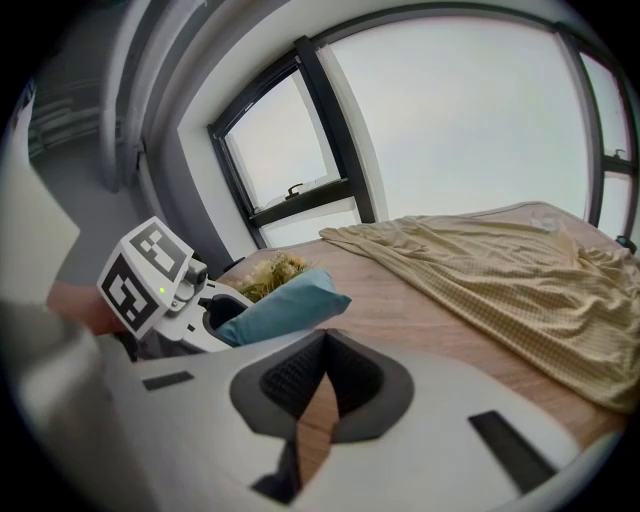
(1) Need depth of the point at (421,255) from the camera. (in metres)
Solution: 0.254 m, roughly.
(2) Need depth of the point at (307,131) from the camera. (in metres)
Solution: 0.728 m, roughly.
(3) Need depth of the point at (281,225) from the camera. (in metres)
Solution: 1.119 m, roughly.
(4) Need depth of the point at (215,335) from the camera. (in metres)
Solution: 0.120 m, roughly.
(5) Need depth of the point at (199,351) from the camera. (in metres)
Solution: 0.098 m, roughly.
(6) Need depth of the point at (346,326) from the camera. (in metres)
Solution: 0.209 m, roughly.
